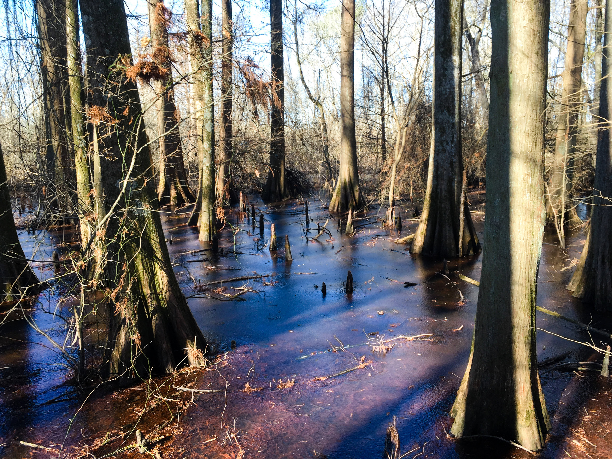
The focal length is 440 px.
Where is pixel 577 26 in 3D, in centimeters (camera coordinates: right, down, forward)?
(783, -585, 1280)

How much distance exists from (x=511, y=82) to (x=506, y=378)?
94.1 inches

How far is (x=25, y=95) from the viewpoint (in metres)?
7.71

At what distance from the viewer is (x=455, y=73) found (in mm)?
10250

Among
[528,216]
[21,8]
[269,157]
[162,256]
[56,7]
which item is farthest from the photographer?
[269,157]

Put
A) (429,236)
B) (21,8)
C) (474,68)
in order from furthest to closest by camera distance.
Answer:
(474,68)
(429,236)
(21,8)

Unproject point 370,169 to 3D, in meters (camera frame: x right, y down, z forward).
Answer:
(3.29, -3.05, 22.64)

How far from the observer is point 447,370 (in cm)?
529

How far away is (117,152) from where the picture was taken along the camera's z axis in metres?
4.95

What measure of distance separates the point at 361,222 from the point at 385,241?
3.46 metres

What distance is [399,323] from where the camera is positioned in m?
6.79

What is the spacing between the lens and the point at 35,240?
16.7 feet

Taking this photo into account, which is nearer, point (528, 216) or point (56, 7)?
point (528, 216)

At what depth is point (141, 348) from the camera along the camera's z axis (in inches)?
196

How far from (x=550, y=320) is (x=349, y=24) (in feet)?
48.6

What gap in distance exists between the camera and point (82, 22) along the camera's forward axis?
484 cm

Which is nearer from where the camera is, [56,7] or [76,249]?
[56,7]

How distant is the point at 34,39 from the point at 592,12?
26161 millimetres

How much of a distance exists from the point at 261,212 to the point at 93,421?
13.9 metres

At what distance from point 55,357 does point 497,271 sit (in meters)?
5.53

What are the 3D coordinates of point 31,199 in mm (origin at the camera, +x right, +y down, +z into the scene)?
(-5115, -557, 8266)

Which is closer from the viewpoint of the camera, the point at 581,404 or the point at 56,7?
the point at 581,404

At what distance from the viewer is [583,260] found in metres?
7.36
